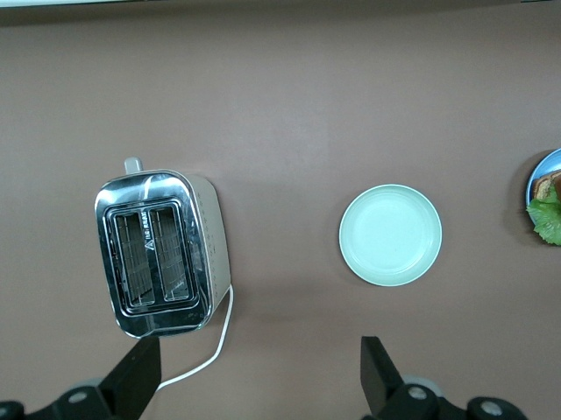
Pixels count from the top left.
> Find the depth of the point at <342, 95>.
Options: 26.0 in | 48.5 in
26.0 in
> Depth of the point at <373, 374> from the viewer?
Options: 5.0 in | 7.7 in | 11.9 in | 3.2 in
5.0 in
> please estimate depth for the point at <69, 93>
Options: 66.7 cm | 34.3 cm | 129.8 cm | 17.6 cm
66.7 cm
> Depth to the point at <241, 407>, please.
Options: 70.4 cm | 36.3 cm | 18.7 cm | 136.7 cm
70.4 cm
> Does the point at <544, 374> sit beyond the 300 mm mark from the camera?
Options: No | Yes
Yes
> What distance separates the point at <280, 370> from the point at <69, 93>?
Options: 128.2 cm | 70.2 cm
70.2 cm
